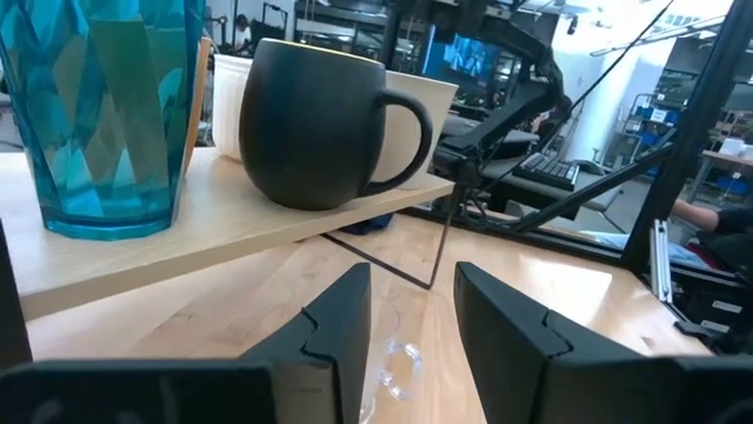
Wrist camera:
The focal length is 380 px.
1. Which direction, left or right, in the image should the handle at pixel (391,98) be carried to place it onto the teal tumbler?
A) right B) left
B
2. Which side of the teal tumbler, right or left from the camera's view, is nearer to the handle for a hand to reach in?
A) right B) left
A
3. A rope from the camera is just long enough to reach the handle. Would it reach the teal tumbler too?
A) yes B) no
A
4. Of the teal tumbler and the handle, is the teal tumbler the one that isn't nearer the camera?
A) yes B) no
B
